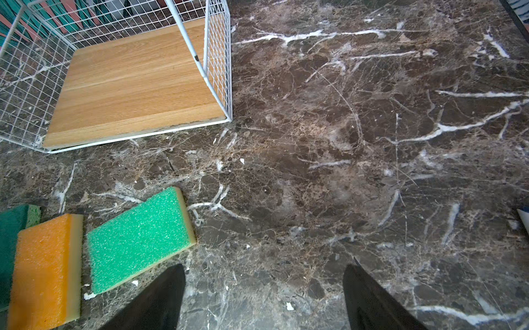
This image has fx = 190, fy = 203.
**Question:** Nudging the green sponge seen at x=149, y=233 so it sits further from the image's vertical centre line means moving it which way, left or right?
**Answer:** Left.

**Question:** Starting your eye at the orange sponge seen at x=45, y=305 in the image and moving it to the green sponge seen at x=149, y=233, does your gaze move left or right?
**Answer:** Right.

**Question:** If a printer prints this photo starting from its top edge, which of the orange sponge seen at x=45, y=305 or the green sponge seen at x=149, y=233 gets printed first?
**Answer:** The green sponge.

